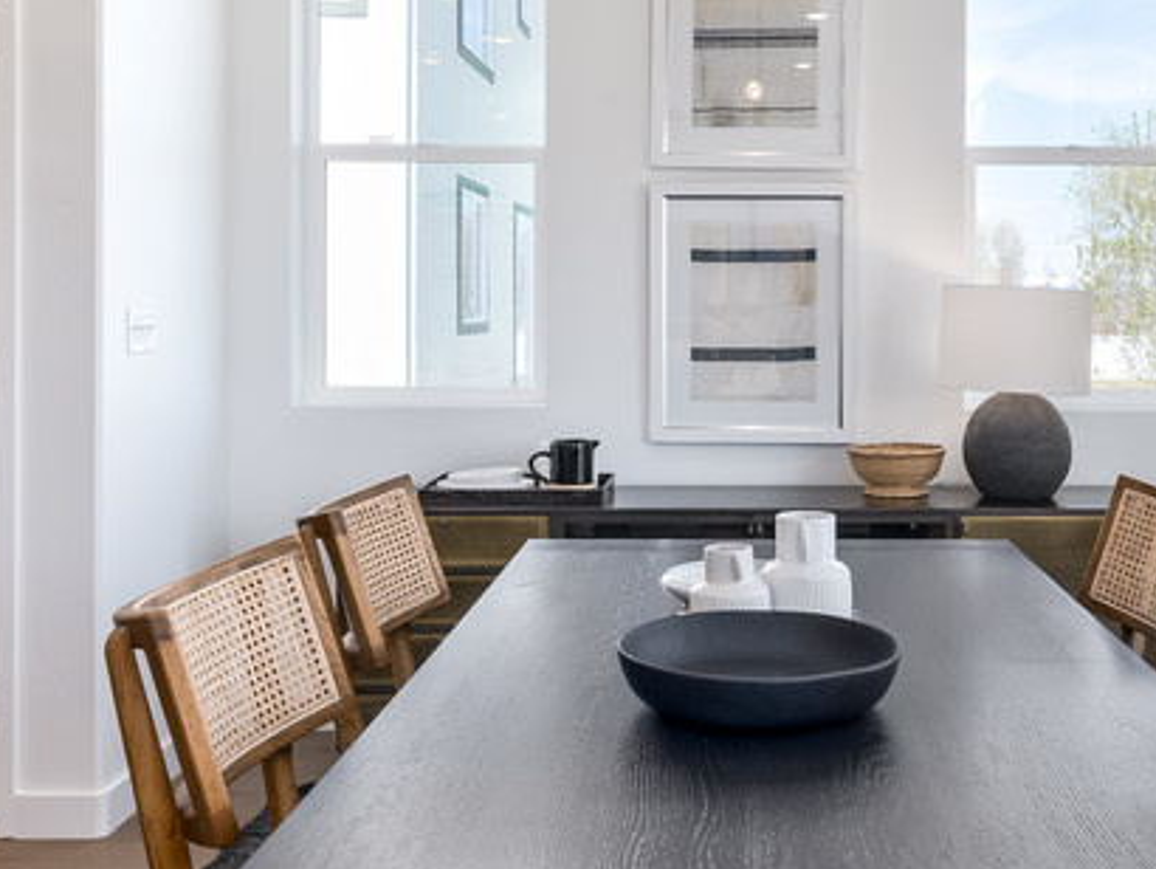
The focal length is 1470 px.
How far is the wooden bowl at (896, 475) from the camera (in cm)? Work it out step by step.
Edges: (847, 455), (946, 455)
True size ≈ 25.9 cm
Size in pixels = 946 − 847 = 99 px
Distance = focal length × true size / size in pixels = 1470 × 25.9 / 99 = 384.6 cm
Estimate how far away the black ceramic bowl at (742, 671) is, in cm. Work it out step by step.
Edges: (619, 666), (898, 666)
True size ≈ 30.8 cm
Size in pixels = 898 − 619 = 279 px
Distance = focal length × true size / size in pixels = 1470 × 30.8 / 279 = 162.3 cm
